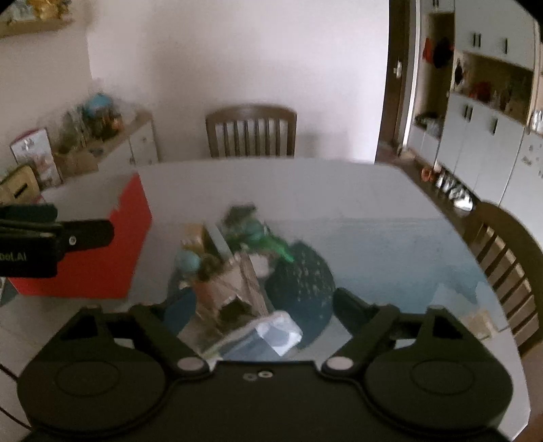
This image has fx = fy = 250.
> How far does the red-and-white box at <102, 258> lie from the point of view of this shot? (in centimetres) Answer in a sentence.
The camera is separated from the red-and-white box at <102, 258> by 27.3 centimeters.
> How far is the low cabinet at <129, 143> from me, looking through this camera? (in centimetres) Answer in a sentence.
From the lens, the low cabinet at <129, 143> is about 94.3 centimeters away.
> How far from the camera would you say the point at <182, 263> is? (in centimetres) Answer in a sentence.
Looking through the camera, the point at <182, 263> is about 33.0 centimeters away.
> Please verify whether the lens is less than 60 centimeters from the point at <320, 230>.
yes
> Work out how far the point at <105, 303> is from the camera's viewpoint. (in centimetres) Answer in a sentence.
By my estimate, the point at <105, 303> is 31.4 centimeters from the camera.
> How much greater is the camera distance to the point at <392, 286> than to the point at <78, 275>? (in centimetres) Answer in a sentence.
Subtracting the depth of the point at <78, 275> from that of the point at <392, 286> gives 5.7 centimeters.
> How far away from the viewer does the point at <87, 277> sit? (in centimetres) Answer in a sentence.
The point at <87, 277> is at a depth of 28.4 centimeters.
